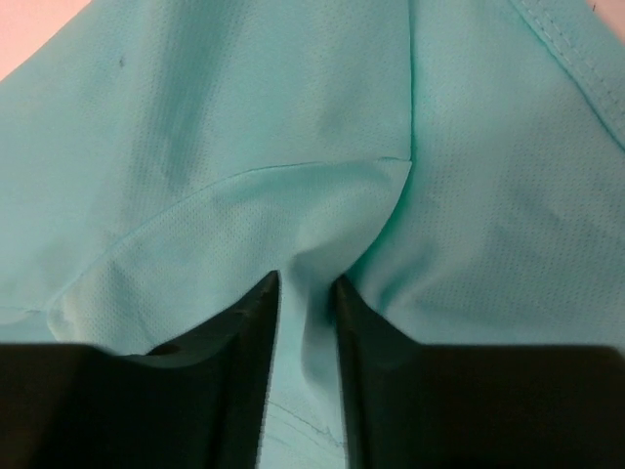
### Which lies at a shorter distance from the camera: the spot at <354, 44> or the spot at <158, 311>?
spot at <354, 44>

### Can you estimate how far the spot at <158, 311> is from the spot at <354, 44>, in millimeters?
145

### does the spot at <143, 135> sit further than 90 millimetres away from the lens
yes

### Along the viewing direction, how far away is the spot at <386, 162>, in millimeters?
136

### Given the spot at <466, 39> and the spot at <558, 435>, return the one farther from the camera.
spot at <466, 39>

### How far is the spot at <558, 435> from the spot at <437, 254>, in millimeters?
112

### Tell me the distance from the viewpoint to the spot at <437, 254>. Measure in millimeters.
138

